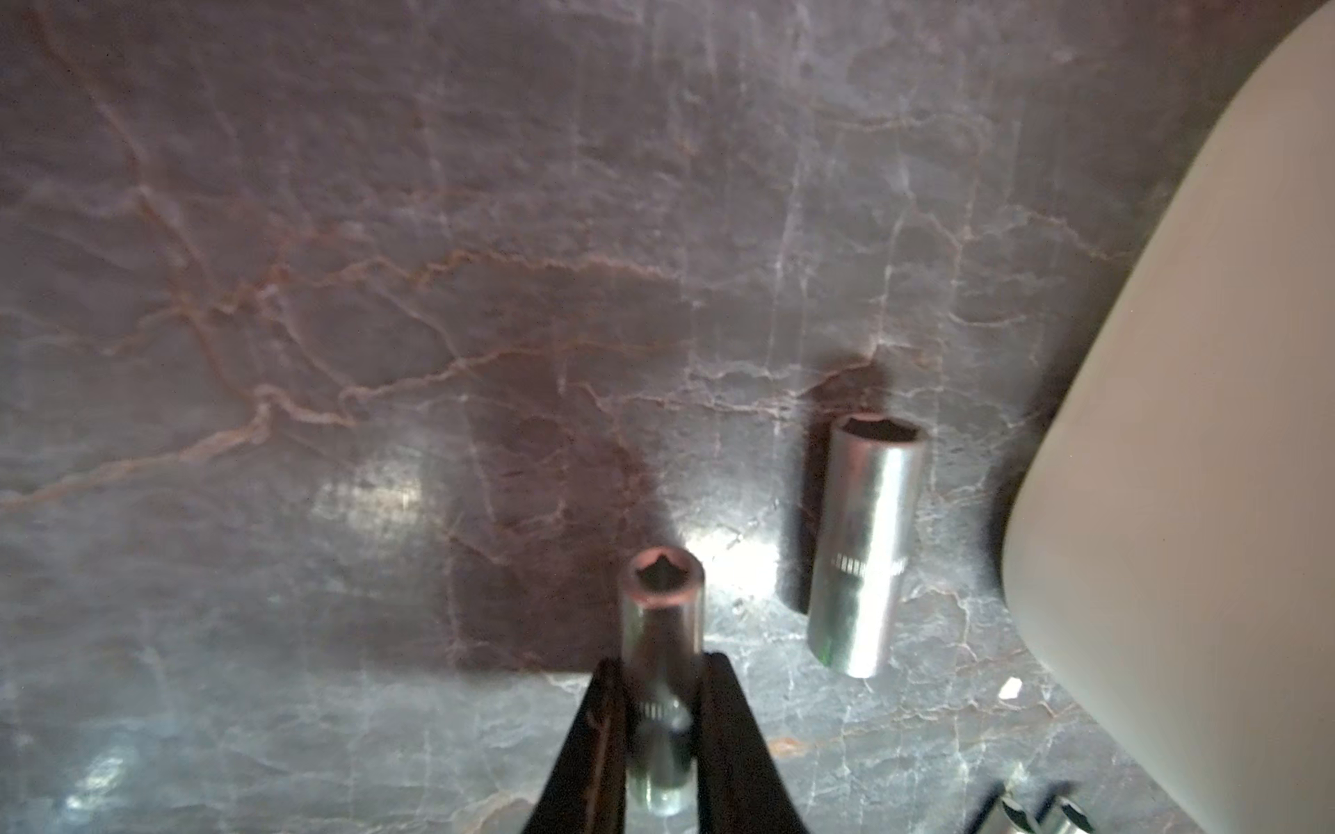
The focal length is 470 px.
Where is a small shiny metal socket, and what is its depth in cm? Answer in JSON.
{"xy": [878, 447], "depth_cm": 8.1}
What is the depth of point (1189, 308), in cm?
7.9
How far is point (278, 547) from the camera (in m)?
0.08
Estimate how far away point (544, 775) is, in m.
0.11
